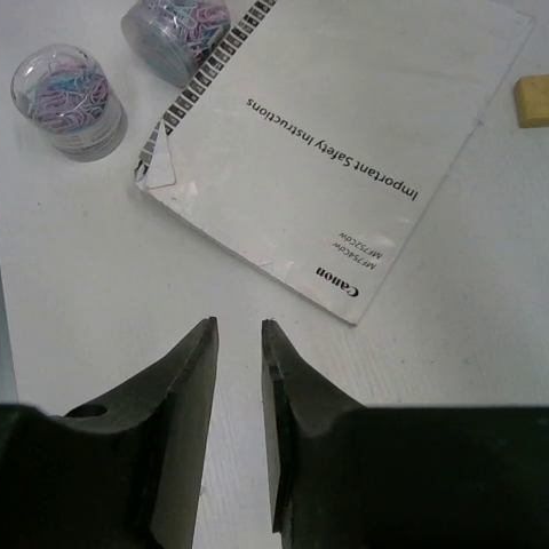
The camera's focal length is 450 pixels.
1. Where does the small tan eraser sit, left or right, with respect to the gripper?
A) right B) left
A
2. how much further forward from fingertips to the small tan eraser
A) 0.203 metres B) 0.125 metres
A
